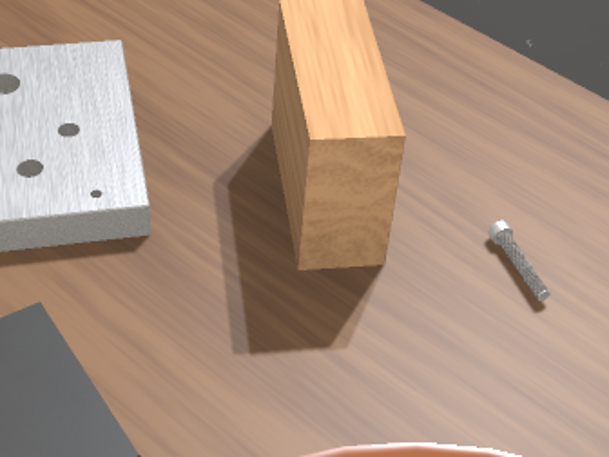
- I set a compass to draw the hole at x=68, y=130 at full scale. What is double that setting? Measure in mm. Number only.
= 8
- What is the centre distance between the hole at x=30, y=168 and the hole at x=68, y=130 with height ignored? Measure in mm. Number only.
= 23
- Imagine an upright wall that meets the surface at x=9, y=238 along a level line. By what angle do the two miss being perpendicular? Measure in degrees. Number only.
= 90
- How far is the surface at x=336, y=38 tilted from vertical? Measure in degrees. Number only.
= 90
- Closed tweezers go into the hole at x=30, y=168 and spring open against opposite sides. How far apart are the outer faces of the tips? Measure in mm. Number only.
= 9
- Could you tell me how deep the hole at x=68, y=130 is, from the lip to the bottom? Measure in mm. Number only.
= 6
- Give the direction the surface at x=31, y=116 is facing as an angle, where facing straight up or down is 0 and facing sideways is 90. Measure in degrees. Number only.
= 0
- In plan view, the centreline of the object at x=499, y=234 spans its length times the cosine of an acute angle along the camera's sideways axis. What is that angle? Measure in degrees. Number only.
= 69
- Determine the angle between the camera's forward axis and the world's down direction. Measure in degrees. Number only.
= 45
